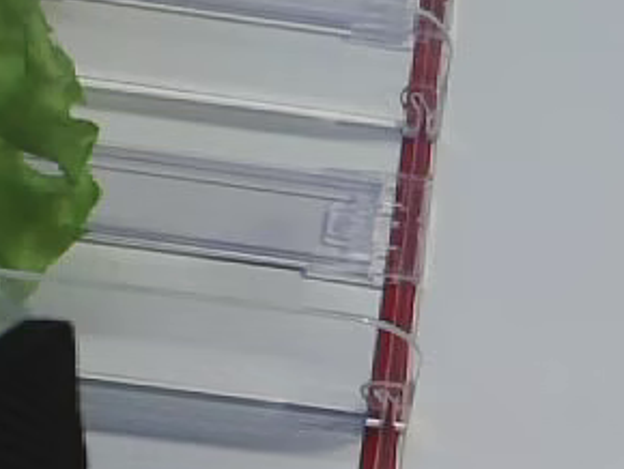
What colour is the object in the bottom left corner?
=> It is black.
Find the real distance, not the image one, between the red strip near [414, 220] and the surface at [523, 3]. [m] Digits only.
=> 0.110
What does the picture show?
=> A leafy green item and a dark object are at the left edge, near clear plastic pieces attached along a red strip, with a plain pale surface on the right.
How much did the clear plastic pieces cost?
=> I can't tell their price from the photo.
